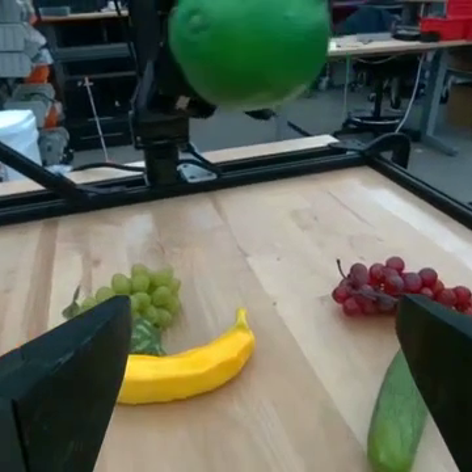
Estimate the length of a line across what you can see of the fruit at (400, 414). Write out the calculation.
Actual span ≈ 3.4 cm
Endpoints: (374, 408), (425, 420)
Span in the image = √((425 − 374)² + (420 − 408)²) = 52 px
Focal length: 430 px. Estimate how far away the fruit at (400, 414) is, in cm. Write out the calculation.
Distance from the camera = focal length × actual span ÷ span in the image = 430 × 3.4 ÷ 52 = 28.1 cm
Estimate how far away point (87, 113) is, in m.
3.58
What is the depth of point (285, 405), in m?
0.34
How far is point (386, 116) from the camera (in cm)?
338.6
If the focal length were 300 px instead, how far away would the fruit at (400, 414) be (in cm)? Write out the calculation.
Distance from the camera = focal length × actual span ÷ span in the image = 300 × 3.4 ÷ 52 = 19.6 cm
